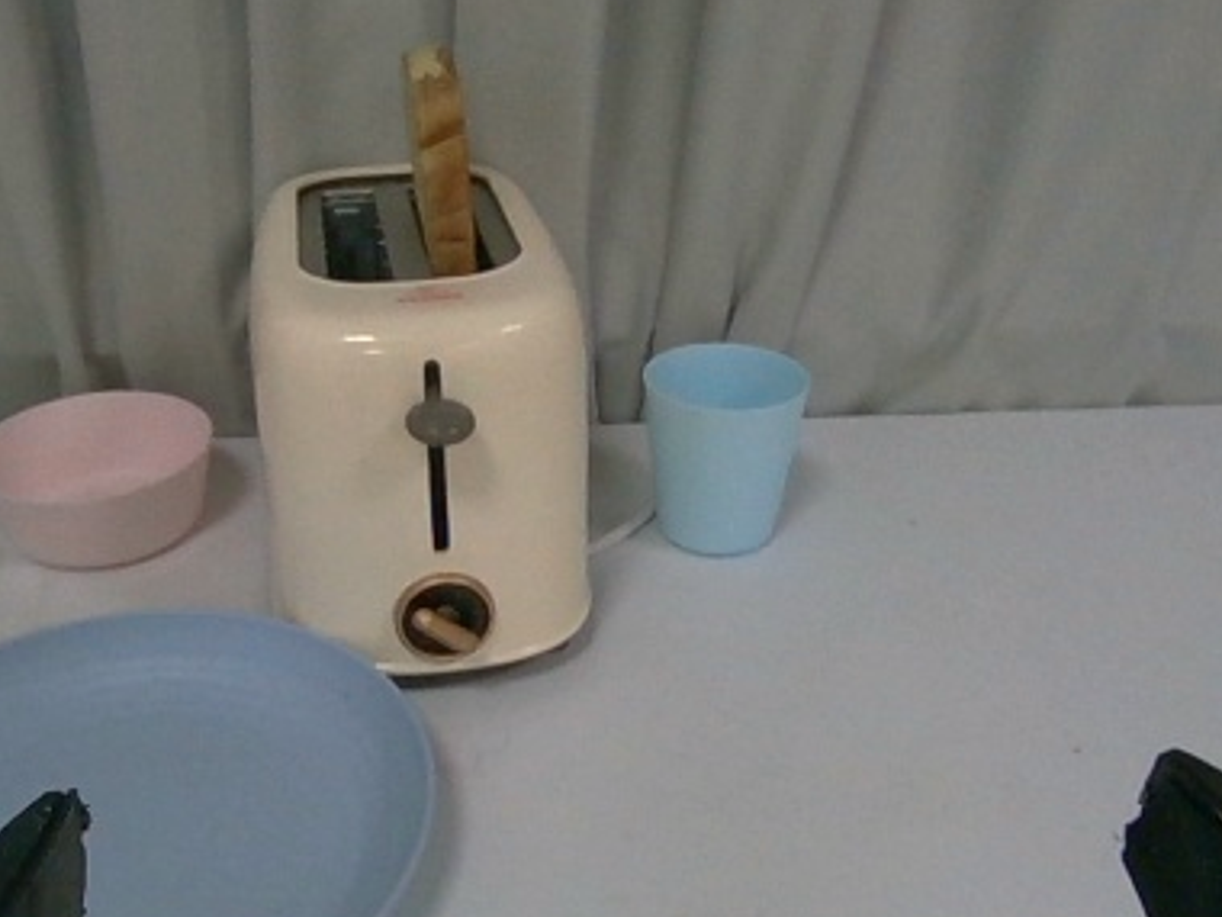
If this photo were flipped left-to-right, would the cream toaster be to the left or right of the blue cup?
right
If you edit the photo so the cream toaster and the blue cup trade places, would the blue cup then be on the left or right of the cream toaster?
left
